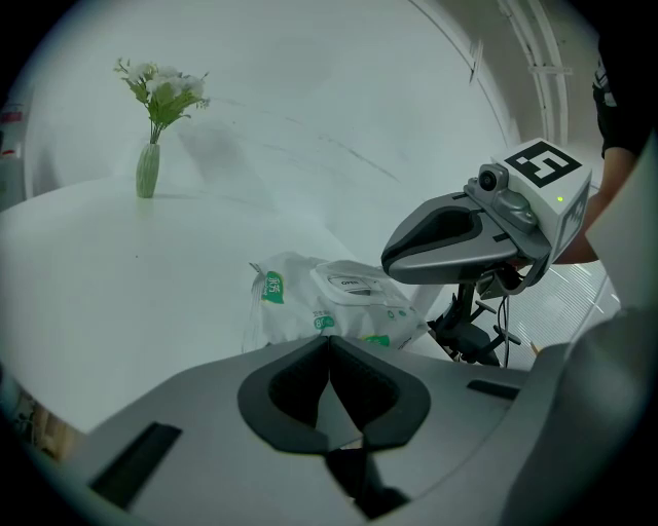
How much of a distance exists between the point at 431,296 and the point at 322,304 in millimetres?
1855

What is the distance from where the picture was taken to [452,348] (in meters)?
1.12

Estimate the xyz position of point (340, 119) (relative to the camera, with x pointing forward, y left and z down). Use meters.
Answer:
(0.501, -0.039, -0.582)

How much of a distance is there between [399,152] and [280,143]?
56.7cm

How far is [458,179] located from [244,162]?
1.31 m

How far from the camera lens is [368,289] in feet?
0.49

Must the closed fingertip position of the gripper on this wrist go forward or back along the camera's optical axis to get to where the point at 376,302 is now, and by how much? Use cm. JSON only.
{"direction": "forward", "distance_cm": 3.2}

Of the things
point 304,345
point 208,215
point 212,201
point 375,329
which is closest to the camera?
point 304,345

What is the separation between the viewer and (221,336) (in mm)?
117

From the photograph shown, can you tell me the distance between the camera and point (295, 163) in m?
0.54

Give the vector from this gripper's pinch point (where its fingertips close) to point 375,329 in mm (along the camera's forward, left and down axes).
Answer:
(17, -31, 6)

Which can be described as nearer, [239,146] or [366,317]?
[366,317]

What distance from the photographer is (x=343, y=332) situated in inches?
4.72

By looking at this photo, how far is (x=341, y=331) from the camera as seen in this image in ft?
0.39

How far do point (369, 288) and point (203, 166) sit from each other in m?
0.69

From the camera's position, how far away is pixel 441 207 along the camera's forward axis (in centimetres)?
12.9

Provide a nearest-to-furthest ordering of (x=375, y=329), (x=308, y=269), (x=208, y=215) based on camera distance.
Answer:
(x=375, y=329), (x=308, y=269), (x=208, y=215)

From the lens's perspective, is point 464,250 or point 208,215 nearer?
point 464,250

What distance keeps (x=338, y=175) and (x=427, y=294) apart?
1502mm

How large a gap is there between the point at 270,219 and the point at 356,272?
403mm

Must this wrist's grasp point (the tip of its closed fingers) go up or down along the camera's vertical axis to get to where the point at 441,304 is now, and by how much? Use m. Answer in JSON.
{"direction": "down", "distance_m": 0.483}

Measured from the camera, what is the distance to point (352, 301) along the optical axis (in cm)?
13.7

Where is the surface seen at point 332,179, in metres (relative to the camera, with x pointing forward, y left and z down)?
(0.621, -0.006, -0.357)

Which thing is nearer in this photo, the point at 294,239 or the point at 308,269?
the point at 308,269

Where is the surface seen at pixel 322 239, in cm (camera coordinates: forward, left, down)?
(49.5, 2.9, -7.2)

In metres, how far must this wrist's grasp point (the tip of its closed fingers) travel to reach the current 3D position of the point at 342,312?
0.02

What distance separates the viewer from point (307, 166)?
0.56 metres
